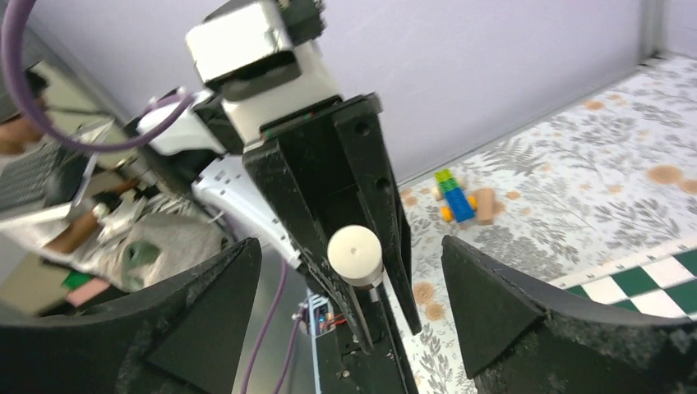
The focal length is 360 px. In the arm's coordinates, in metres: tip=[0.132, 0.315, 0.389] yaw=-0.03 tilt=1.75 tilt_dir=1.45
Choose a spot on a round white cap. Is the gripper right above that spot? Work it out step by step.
Round white cap: at (354, 249)
Going straight down, the gripper lands at: (354, 251)
Offset right in the picture ≈ 0.000 m
Offset up in the picture ≈ 0.002 m
Picture right, in the arm's axes = (cos(yaw), sin(yaw)) = (cos(-0.03), sin(-0.03)) = (1.000, -0.030)
Picture up, in the arm's axes = (-sin(yaw), cos(yaw)) = (0.030, 1.000)
Move = offset right * picture right + offset up * picture up = 0.000 * (1.000, -0.030) + 0.002 * (0.030, 1.000) = (0.000, 0.002) m
Target = tip + move = (0.132, 0.315) + (0.000, 0.002) = (0.132, 0.317) m
Distance to move = sqrt(0.000^2 + 0.002^2) = 0.002 m
Lined up (within 0.02 m)? 0.002 < 0.02, so yes
